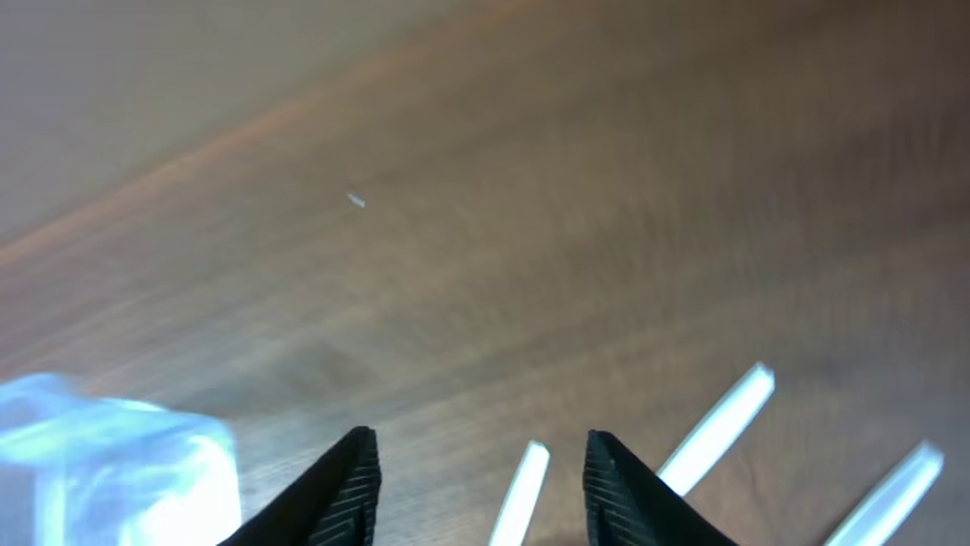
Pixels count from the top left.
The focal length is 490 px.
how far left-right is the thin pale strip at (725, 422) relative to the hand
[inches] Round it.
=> 4 to the right
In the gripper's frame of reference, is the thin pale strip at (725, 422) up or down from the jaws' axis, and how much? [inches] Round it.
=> 3 down
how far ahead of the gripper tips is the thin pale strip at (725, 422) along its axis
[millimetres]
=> 94
